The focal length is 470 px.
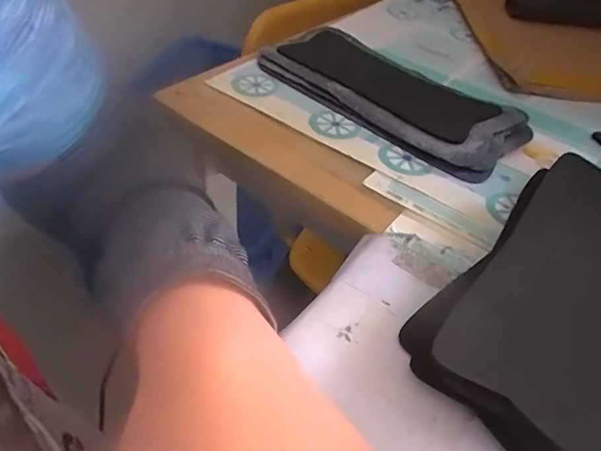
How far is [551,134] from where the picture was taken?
380 mm

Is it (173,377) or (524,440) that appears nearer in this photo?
(173,377)

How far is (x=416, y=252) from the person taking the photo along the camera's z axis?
0.277 metres

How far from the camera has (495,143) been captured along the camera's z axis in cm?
34.7

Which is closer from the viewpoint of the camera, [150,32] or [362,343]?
[362,343]

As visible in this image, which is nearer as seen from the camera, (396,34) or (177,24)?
(396,34)

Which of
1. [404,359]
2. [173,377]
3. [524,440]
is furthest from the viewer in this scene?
[404,359]

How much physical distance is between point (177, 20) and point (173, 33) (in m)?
0.033

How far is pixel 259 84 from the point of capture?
0.414m

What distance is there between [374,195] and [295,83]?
0.153 m

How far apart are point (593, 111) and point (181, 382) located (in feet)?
1.369

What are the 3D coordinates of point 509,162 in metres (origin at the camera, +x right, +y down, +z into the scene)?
(0.154, -0.047, 0.348)

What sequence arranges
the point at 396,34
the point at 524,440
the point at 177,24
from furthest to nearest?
the point at 177,24, the point at 396,34, the point at 524,440

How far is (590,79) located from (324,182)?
11.68 inches

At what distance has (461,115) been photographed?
0.380 metres

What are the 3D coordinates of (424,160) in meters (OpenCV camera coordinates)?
(0.090, -0.047, 0.343)

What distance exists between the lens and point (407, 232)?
11.34 inches

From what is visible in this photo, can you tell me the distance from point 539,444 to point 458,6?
0.588 m

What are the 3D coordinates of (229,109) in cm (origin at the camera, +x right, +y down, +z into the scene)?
(-5.8, -9.5, 38.7)

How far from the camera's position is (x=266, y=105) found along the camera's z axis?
0.381 meters

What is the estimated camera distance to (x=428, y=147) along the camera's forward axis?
345 mm

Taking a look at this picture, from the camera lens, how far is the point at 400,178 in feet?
1.076

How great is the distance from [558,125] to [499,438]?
0.285m
